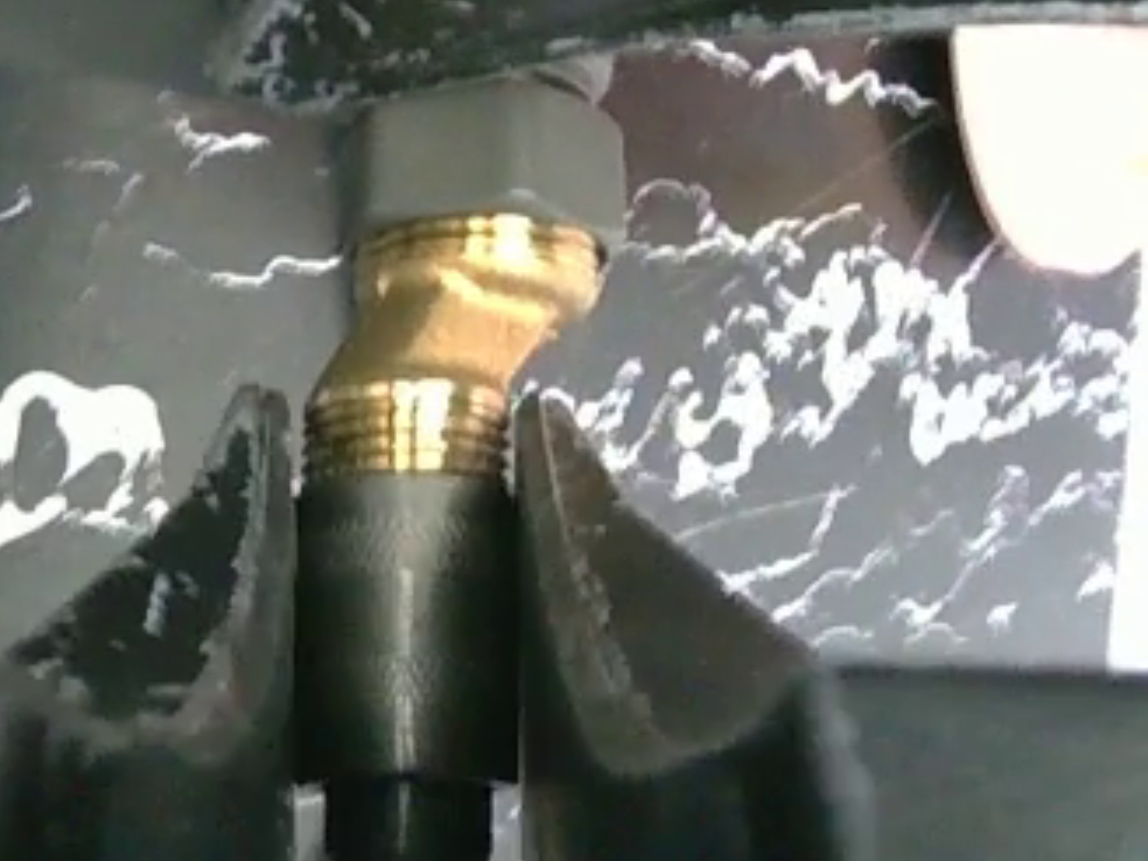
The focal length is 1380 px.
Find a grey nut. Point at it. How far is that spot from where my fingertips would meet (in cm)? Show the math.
Where the fingertips would meet: at (424, 411), depth ≈ 14.9 cm
Grey nut: at (516, 145), depth ≈ 13.5 cm
Forward = object depth − fingertip depth = 13.5 − 14.9 = -1.4 cm
Right of the fingertips ≈ 0.9 cm
Down from the fingertips ≈ -2.8 cm
Total distance = √(forward² + right² + down²) = √((-1.4)² + 0.9² + (-2.8)²) = 3.3 cm
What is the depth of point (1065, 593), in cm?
52.8
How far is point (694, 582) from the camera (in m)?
0.09
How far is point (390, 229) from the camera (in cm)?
13.6
